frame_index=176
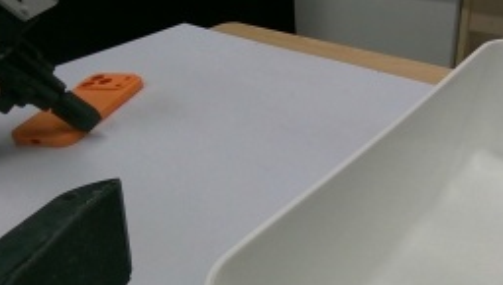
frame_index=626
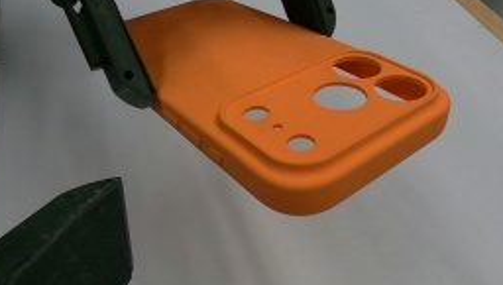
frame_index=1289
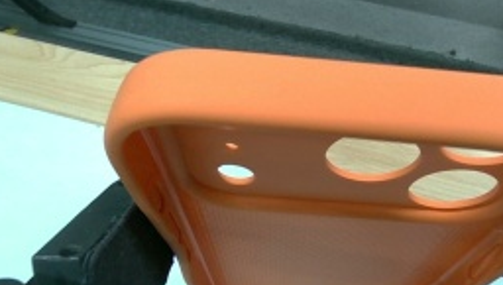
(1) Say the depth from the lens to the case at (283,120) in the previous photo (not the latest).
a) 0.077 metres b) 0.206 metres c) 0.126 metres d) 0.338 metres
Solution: c
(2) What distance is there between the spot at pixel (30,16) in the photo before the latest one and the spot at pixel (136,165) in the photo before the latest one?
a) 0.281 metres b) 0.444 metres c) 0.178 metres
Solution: c
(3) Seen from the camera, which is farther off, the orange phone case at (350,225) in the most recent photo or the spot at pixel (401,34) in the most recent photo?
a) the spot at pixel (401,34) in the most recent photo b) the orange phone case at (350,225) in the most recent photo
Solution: a
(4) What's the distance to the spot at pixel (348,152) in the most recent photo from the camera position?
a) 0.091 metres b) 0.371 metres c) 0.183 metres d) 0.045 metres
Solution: b
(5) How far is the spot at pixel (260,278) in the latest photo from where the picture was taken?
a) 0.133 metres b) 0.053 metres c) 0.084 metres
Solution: a
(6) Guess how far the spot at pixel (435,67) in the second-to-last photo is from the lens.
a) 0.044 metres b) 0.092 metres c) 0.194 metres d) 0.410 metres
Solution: d
